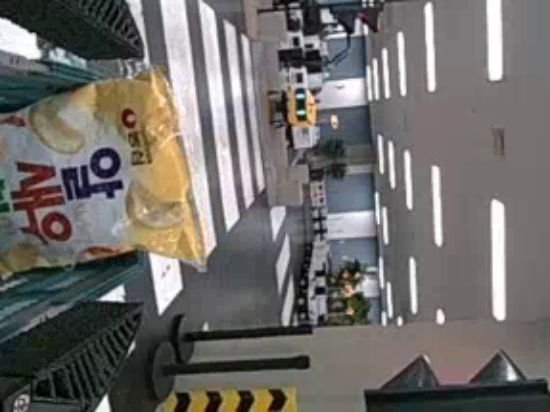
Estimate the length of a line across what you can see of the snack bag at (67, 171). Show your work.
Real size ≈ 15.2 cm
Edges: (53, 97), (84, 260)
Size in pixels = √((84 - 53)² + (260 - 97)²) = 166 px
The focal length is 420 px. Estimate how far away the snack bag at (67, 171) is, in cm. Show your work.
Distance from the camera = focal length × real size / size in pixels = 420 × 15.2 / 166 = 38.5 cm
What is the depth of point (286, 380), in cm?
251.8
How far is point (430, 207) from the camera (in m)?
6.98
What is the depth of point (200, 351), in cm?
295.6
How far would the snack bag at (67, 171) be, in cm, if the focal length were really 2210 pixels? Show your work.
Distance from the camera = focal length × real size / size in pixels = 2210 × 15.2 / 166 = 202.4 cm
